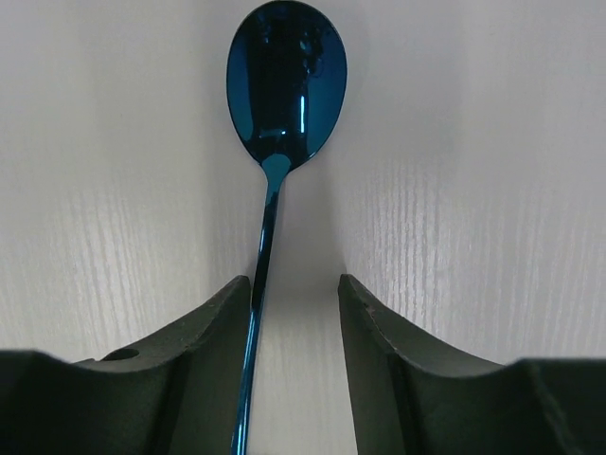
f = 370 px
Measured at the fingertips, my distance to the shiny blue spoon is 80 millimetres.
